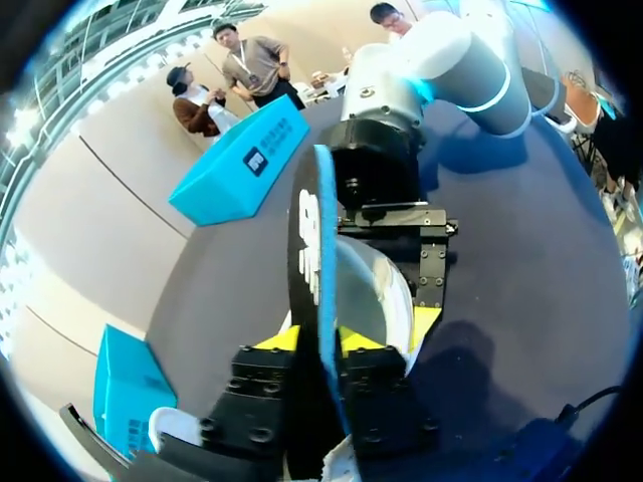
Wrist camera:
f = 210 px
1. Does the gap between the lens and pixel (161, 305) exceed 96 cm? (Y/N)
N
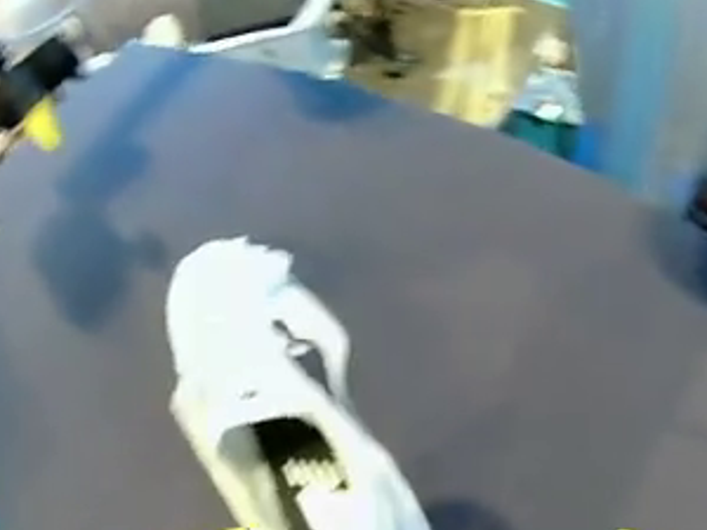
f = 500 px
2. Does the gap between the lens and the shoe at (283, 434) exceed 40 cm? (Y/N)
N
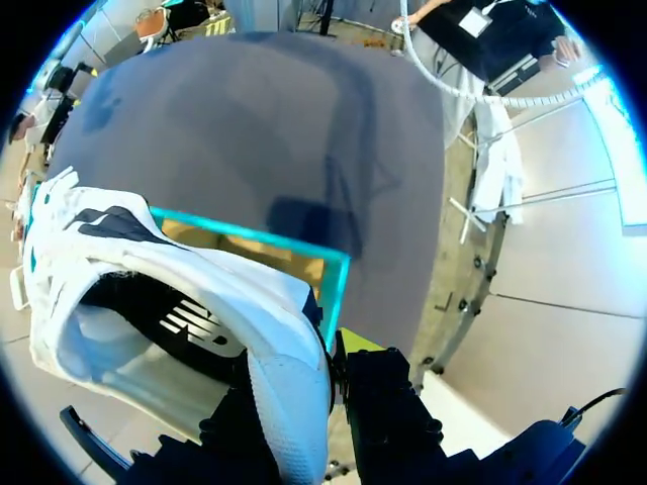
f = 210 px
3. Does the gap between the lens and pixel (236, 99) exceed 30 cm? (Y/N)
Y
